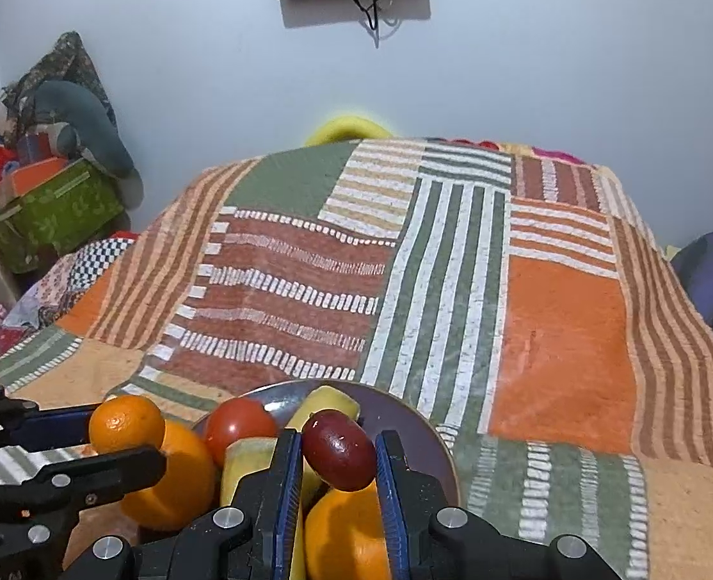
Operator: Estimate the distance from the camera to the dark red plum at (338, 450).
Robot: Maybe 10.5 centimeters.
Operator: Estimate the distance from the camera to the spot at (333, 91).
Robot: Maybe 107.5 centimeters.
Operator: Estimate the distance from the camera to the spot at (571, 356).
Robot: Maybe 27.0 centimeters.
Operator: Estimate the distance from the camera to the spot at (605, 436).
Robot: Maybe 22.4 centimeters.
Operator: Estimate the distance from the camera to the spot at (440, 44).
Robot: Maybe 92.4 centimeters.
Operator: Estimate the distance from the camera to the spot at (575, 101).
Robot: Maybe 91.0 centimeters.
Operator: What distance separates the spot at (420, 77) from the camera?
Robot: Roughly 99.9 centimeters.
